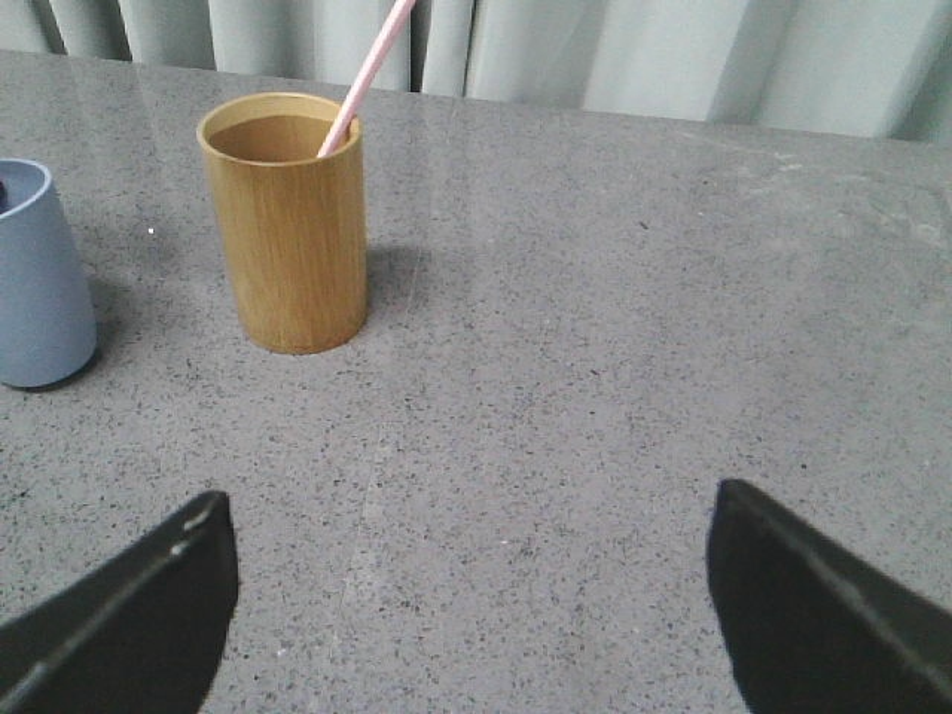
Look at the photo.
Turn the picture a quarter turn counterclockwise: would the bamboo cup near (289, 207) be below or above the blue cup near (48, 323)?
above
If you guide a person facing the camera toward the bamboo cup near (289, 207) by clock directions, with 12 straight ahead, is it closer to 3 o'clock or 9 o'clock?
3 o'clock
